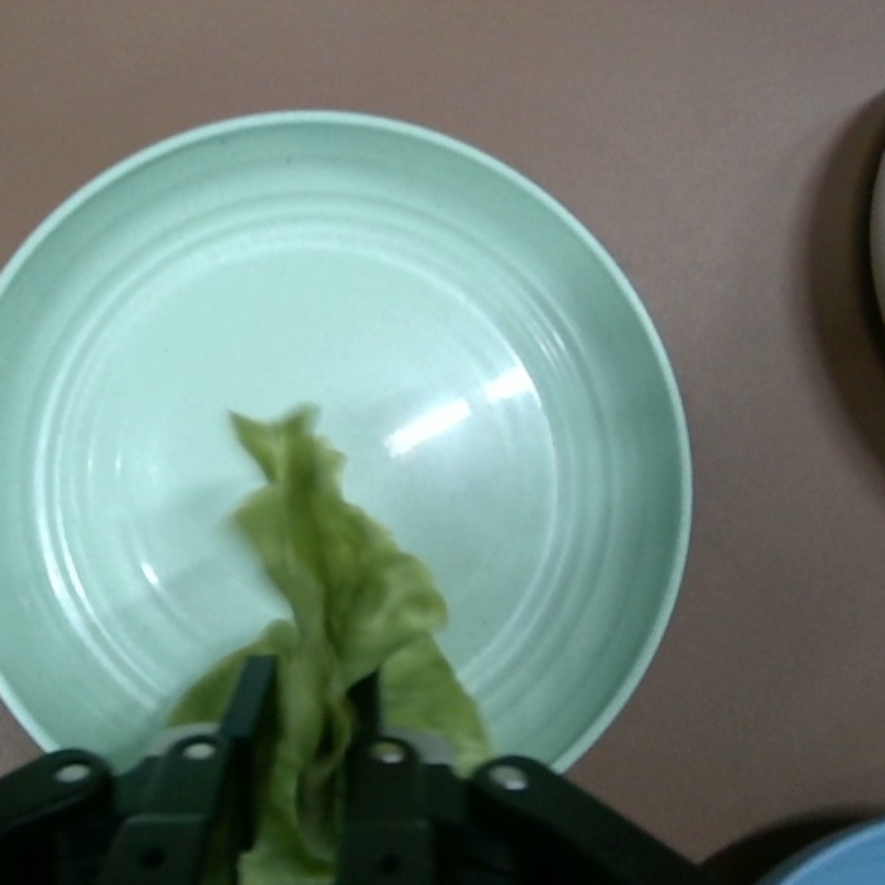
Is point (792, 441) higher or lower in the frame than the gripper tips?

Higher

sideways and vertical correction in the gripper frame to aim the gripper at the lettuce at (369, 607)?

1.4 cm to the right / 2.2 cm up

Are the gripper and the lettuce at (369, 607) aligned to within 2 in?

Yep

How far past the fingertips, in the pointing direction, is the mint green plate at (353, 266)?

~6.4 cm

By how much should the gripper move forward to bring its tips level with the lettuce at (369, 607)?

~1.6 cm

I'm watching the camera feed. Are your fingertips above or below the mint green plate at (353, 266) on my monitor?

Below

